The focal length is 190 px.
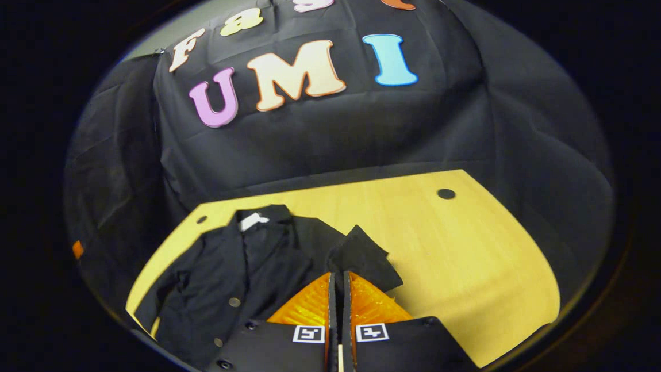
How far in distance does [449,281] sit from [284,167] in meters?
0.754

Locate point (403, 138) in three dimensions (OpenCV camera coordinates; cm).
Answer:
(31.3, -24.0, 76.0)

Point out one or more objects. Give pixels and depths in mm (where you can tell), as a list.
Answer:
- pale wooden bench (476,260): 234 mm
- black buttoned garment (241,272)
- white tag (252,221): 498 mm

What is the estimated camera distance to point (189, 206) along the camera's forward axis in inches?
33.03

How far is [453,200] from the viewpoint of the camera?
0.405 meters

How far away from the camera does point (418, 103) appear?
2.231 ft

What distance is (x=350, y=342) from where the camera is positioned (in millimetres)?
51

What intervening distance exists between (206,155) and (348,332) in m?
0.939

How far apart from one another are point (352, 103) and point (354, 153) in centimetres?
24.6

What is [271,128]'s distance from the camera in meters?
0.739

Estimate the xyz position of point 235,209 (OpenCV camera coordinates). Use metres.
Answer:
(-0.325, 0.082, 0.585)

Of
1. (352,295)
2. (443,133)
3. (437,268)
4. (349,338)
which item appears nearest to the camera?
(349,338)

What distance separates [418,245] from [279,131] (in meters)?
0.693

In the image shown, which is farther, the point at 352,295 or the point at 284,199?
the point at 284,199

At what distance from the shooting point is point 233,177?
803 millimetres

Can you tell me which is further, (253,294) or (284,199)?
(284,199)

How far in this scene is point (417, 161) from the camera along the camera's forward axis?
79.5cm

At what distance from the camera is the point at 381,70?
0.637 metres
